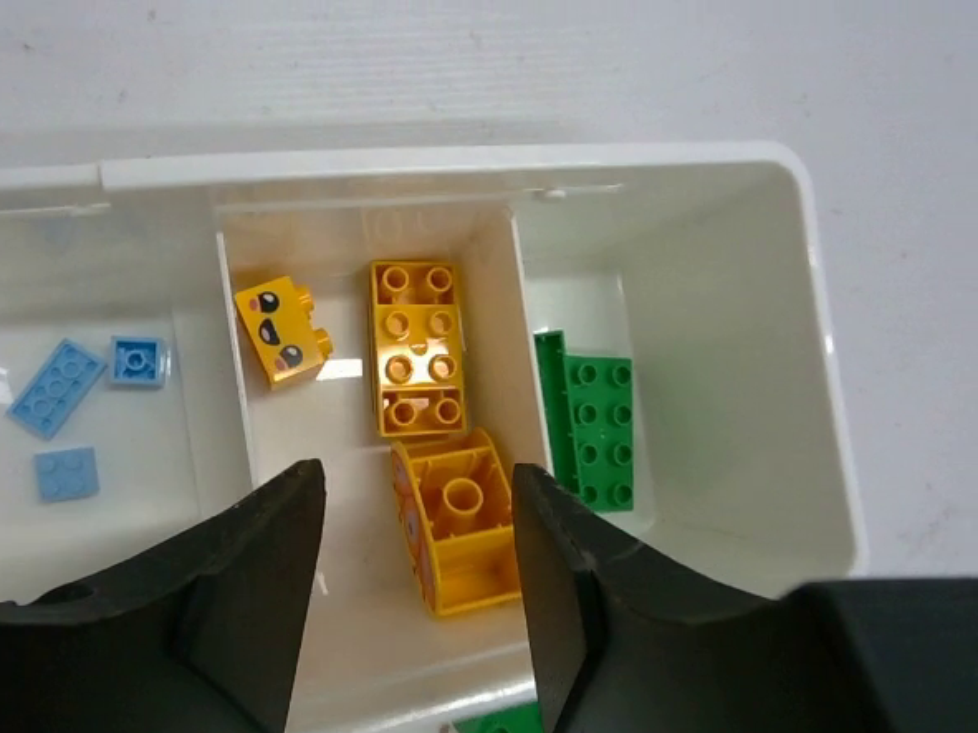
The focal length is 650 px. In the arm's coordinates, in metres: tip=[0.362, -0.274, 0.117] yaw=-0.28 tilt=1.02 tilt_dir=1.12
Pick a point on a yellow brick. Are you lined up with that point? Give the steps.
Yellow brick: pixel (464, 526)
Spot straight below the gripper: (365, 476)
Offset right in the image ≈ 0.026 m
Offset up in the image ≈ -0.017 m
Image right, in the arm's axes = (cos(yaw), sin(yaw)) = (cos(-0.28), sin(-0.28)) = (0.961, -0.276)
Image up, in the arm's axes = (-sin(yaw), cos(yaw)) = (0.276, 0.961)
Move = offset right * image right + offset up * image up = 0.026 * (0.961, -0.276) + (-0.017) * (0.276, 0.961) = (0.020, -0.024) m
New position = tip + move = (0.362, -0.274) + (0.020, -0.024) = (0.382, -0.298) m
Length of the move = sqrt(0.020^2 + (-0.024)^2) = 0.031 m
Lined up (within 0.02 m)? 0.031 >= 0.02, so no
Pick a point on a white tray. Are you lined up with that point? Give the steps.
White tray: pixel (821, 497)
Spot straight below the gripper: (365, 476)
Offset right in the image ≈ 0.134 m
Offset up in the image ≈ -0.008 m
Image right, in the arm's axes = (cos(yaw), sin(yaw)) = (cos(-0.28), sin(-0.28)) = (0.961, -0.276)
Image up, in the arm's axes = (-sin(yaw), cos(yaw)) = (0.276, 0.961)
Move = offset right * image right + offset up * image up = 0.134 * (0.961, -0.276) + (-0.008) * (0.276, 0.961) = (0.127, -0.045) m
New position = tip + move = (0.362, -0.274) + (0.127, -0.045) = (0.489, -0.319) m
Length of the move = sqrt(0.127^2 + (-0.045)^2) = 0.135 m
Lined up (within 0.02 m)? 0.135 >= 0.02, so no
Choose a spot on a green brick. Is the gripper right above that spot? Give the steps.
Green brick: pixel (601, 429)
Spot straight below the gripper: (365, 476)
Offset right in the image ≈ 0.094 m
Offset up in the image ≈ 0.018 m
Image right, in the arm's axes = (cos(yaw), sin(yaw)) = (cos(-0.28), sin(-0.28)) = (0.961, -0.276)
Image up, in the arm's axes = (-sin(yaw), cos(yaw)) = (0.276, 0.961)
Move = offset right * image right + offset up * image up = 0.094 * (0.961, -0.276) + 0.018 * (0.276, 0.961) = (0.095, -0.009) m
New position = tip + move = (0.362, -0.274) + (0.095, -0.009) = (0.457, -0.283) m
Length of the move = sqrt(0.095^2 + (-0.009)^2) = 0.095 m
Lined up (within 0.02 m)? 0.095 >= 0.02, so no
